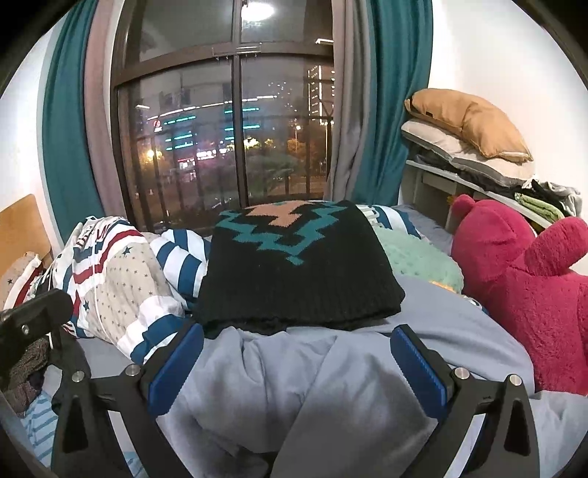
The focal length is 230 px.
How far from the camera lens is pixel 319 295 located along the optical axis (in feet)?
0.745

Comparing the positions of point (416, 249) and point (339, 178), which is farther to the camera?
point (339, 178)

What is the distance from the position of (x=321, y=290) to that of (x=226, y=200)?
1.024m

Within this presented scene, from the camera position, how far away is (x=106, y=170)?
27.82 inches

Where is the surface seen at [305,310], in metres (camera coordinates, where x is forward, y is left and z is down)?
(0.213, -0.013, 0.054)

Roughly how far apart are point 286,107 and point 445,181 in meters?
0.823

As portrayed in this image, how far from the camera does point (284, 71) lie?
2.725 feet

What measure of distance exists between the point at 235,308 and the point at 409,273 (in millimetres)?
296

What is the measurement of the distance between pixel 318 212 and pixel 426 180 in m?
0.895

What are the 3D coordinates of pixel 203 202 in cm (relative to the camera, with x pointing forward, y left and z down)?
(110.8, 47.2, -27.0)

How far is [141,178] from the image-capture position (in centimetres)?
93.7

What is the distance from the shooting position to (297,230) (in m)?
0.296

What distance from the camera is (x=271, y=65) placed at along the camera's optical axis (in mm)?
793

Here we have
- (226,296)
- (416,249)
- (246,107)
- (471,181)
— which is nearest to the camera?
(226,296)

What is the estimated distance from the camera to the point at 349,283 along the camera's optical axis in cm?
23.9

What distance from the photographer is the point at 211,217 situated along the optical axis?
3.795 ft

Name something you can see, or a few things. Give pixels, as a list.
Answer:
- plush bear [522, 293]
- bed [477, 330]
- curtained window [235, 128]
- rumpled quilt [121, 279]

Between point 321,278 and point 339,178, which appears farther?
point 339,178
